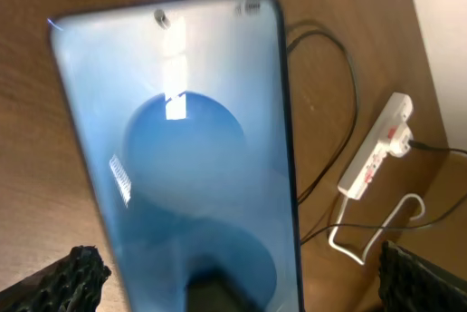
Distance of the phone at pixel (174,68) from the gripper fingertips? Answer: 6.5 centimetres
